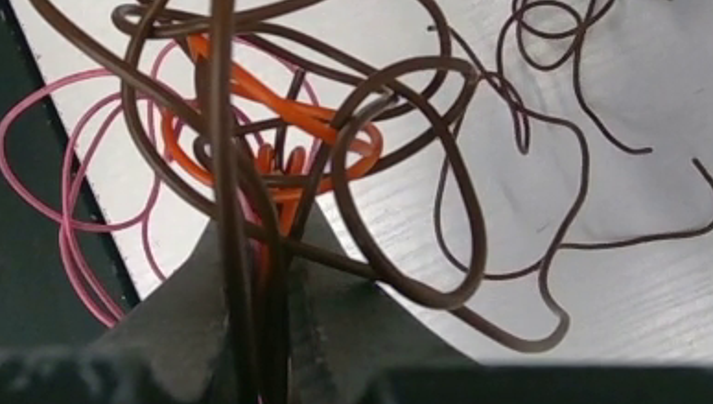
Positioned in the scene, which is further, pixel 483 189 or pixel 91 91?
pixel 91 91

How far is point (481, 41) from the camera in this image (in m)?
0.290

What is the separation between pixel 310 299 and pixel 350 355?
1.8 centimetres

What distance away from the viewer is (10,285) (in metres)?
0.369

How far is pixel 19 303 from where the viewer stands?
368 mm

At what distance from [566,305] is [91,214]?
0.203 m

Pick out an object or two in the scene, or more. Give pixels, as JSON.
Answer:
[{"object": "cables", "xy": [288, 126]}]

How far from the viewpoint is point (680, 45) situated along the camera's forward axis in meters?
0.272

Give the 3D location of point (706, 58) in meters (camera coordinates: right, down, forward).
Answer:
(0.115, -0.048, 0.270)

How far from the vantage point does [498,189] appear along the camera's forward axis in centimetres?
29.6

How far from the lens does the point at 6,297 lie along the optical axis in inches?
14.57

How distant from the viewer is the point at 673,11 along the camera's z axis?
0.888 ft

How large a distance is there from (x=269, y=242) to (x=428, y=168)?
19.3cm

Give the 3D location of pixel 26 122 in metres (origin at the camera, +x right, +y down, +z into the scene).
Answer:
(-0.153, -0.036, 0.355)

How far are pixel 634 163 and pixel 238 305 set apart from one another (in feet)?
0.714

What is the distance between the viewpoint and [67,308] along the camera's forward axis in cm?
36.0

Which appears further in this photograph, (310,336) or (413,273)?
(413,273)
